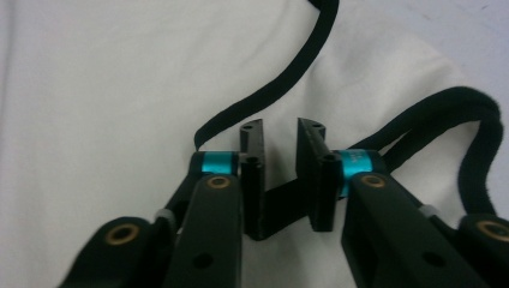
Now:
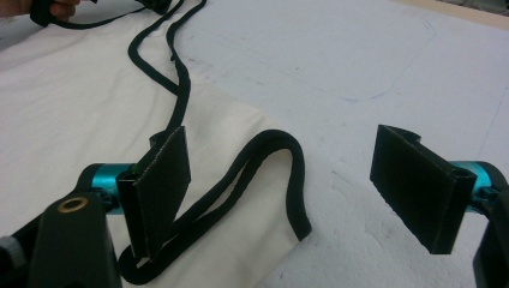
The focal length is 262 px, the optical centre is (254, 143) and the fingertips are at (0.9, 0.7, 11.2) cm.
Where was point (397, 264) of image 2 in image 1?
out of view
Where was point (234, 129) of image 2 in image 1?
[400, 71]
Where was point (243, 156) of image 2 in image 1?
[413, 116]
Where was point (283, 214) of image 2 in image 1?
[456, 202]
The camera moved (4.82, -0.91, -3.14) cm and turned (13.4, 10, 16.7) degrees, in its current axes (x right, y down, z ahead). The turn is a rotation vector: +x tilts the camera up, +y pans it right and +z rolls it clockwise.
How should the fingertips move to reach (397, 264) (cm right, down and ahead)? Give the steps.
Match in image 1: out of view, so can't triangulate
Estimated depth ≈ 12.7 cm
Right of the camera ≈ 7.1 cm
Down from the camera ≈ 5.9 cm
Offset = (right, down, depth) - fingertips = (7.1, 5.9, 12.7) - (0.9, 0.7, 11.2) = (6.2, 5.2, 1.5) cm
Would closing now pinch that exact spot? no
